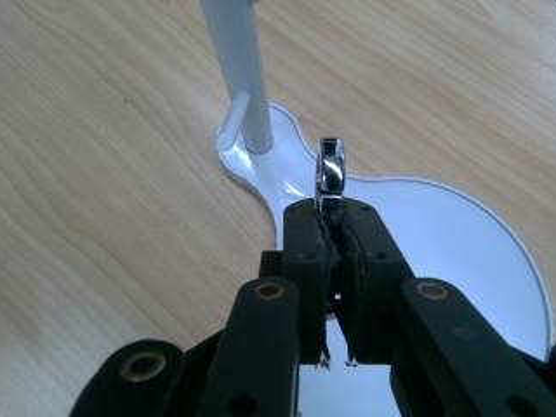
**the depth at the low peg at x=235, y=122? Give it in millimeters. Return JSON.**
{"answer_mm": 169}

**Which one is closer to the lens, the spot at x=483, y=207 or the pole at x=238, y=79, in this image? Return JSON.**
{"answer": "pole at x=238, y=79"}

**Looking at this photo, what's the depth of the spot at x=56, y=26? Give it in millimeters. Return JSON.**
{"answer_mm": 316}

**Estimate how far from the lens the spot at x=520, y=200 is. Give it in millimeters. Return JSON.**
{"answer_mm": 246}

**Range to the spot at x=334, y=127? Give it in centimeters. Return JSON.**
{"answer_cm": 27.1}

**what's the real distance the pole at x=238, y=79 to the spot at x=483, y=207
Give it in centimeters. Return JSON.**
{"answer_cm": 16.9}

